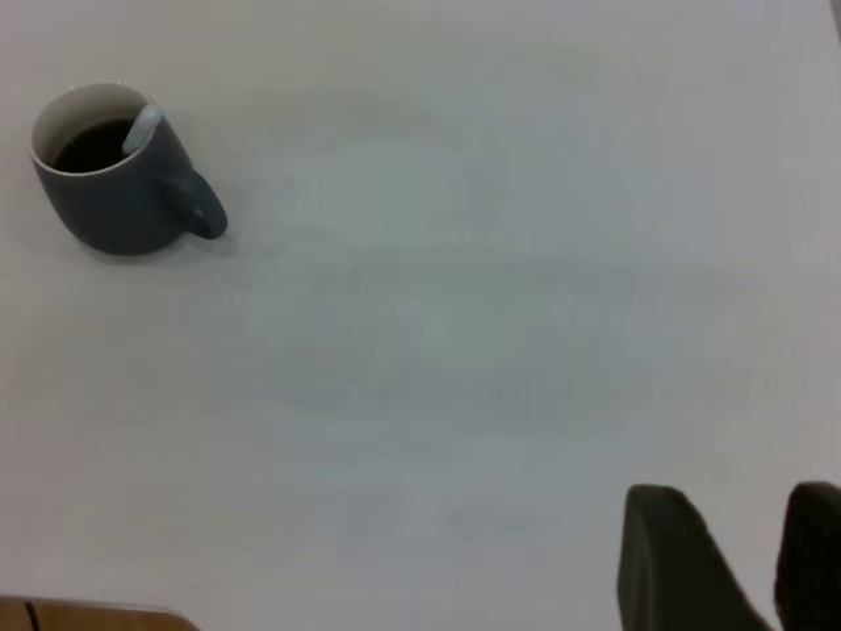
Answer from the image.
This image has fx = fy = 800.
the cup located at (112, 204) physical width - 4.2in
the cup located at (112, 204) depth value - 22.2in
